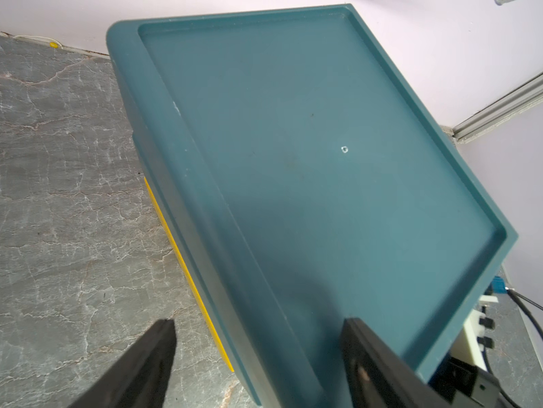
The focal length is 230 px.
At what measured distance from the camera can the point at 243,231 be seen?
0.320 ft

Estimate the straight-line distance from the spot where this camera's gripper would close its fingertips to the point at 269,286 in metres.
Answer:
0.02

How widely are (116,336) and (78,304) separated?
0.05 metres

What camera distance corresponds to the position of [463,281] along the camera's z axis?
13.7 cm

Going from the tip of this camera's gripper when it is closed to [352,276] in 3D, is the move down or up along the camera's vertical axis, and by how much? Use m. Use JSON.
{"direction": "up", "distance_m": 0.018}

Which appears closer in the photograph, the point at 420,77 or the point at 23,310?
the point at 23,310

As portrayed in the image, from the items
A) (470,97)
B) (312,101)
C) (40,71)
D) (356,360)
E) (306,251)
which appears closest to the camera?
(356,360)

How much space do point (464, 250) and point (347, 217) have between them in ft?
0.27

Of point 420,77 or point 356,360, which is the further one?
point 420,77

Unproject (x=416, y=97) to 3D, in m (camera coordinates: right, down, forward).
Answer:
(0.105, -0.073, 0.175)

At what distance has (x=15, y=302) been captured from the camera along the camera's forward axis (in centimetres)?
21.6

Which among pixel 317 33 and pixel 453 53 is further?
pixel 453 53

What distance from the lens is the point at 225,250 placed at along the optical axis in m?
0.08

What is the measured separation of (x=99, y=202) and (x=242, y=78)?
10.16 inches

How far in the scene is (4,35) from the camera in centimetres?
28.9

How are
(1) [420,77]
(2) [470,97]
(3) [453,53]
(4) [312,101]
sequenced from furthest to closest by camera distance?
(2) [470,97] > (1) [420,77] > (3) [453,53] > (4) [312,101]

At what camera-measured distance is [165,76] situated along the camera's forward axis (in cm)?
10.7

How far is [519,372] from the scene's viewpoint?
1.465 ft

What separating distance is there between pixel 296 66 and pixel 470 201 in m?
0.14

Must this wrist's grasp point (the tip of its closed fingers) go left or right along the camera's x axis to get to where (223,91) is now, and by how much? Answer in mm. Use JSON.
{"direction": "left", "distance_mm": 18}

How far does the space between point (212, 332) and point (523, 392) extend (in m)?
0.56

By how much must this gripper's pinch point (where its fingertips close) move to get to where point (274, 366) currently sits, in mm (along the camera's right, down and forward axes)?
(8, 2, -17)

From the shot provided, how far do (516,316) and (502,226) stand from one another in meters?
0.51

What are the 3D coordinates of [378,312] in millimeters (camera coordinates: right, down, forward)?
(48, 46, 108)

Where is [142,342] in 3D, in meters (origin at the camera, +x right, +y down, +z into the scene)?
(-0.046, 0.046, 0.078)

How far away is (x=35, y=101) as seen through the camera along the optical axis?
278 millimetres

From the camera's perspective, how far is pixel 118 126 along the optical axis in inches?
12.22
